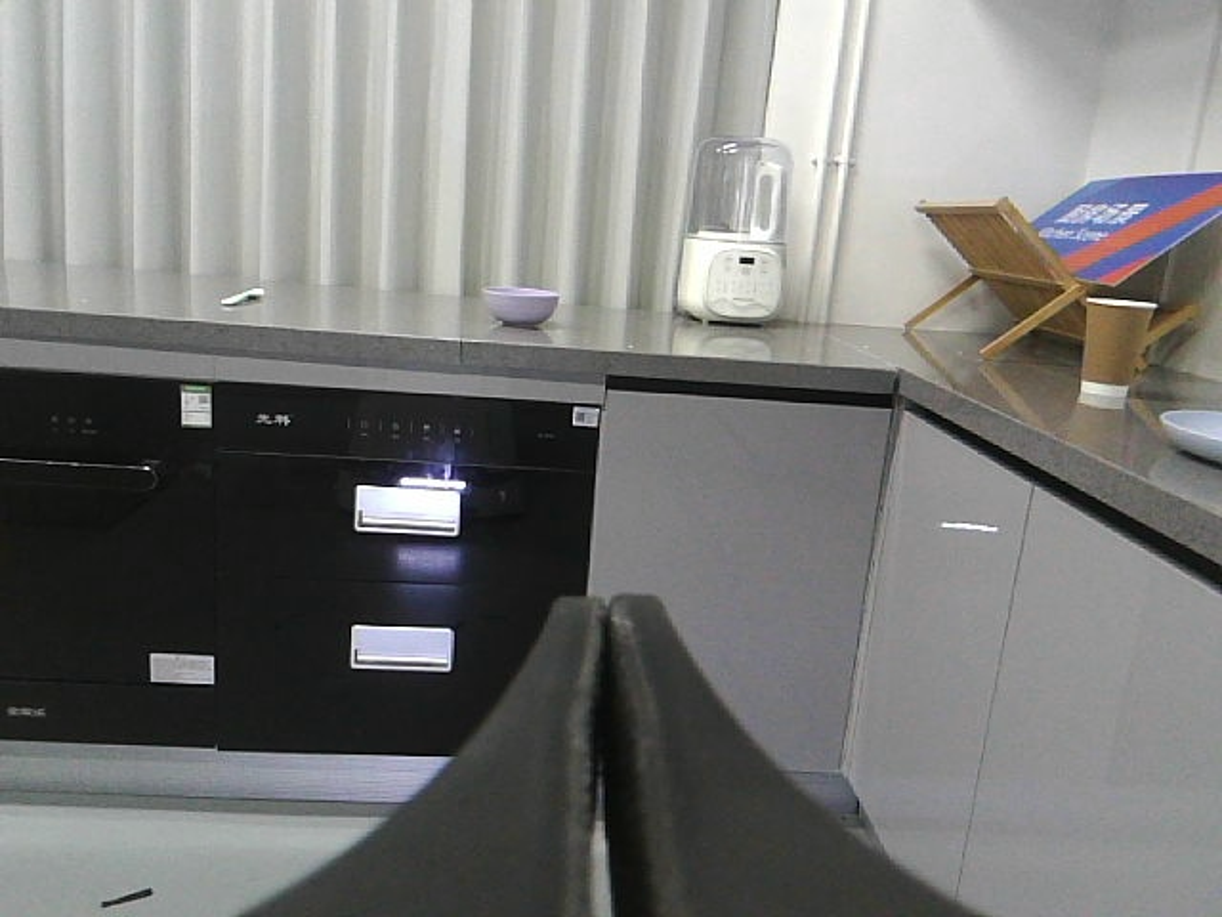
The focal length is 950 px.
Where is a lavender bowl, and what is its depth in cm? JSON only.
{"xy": [520, 302], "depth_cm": 158.4}
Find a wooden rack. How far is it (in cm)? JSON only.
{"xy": [1003, 268], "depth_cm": 185.5}
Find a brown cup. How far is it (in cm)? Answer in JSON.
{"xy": [1116, 350], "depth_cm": 134.2}
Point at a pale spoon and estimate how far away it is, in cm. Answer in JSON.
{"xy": [241, 297], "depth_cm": 166.9}
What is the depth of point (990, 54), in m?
1.995
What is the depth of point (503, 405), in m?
1.478
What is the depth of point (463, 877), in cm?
6.2
